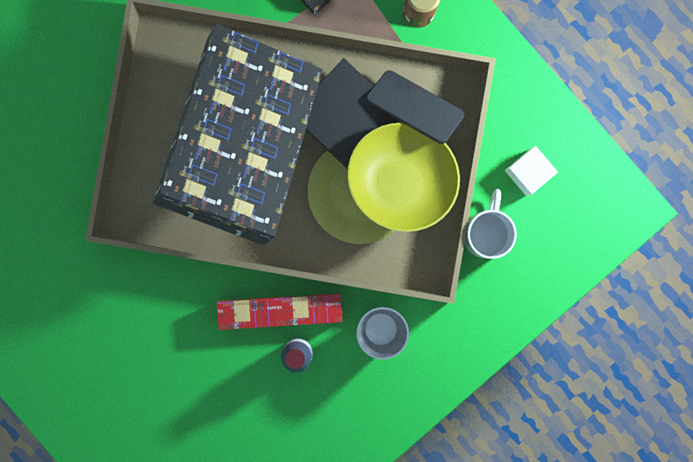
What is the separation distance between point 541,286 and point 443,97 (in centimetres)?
35.6

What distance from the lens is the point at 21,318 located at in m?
1.909

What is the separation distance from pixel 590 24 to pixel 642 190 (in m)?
0.827

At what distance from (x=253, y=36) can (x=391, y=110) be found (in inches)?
10.75

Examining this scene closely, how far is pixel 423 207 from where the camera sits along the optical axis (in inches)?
72.62

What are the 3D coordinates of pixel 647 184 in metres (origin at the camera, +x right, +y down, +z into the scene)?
(0.504, -0.078, 1.913)

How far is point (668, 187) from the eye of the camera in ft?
8.607

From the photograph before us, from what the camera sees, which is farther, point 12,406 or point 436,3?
point 12,406

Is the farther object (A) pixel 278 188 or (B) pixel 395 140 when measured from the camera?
(B) pixel 395 140

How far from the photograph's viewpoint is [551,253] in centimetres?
191.1

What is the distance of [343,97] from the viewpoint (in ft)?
6.091

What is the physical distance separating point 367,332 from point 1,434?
112.6 cm

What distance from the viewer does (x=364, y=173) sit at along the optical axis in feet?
6.044

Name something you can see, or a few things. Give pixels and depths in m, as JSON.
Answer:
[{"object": "cube", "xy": [530, 171], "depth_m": 1.857}, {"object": "box", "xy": [279, 311], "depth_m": 1.867}]

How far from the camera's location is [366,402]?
1907 millimetres

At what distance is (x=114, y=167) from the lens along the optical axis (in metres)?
1.910

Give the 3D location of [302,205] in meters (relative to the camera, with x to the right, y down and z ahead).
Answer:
(-0.074, -0.043, 1.909)

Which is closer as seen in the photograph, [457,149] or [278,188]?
[278,188]
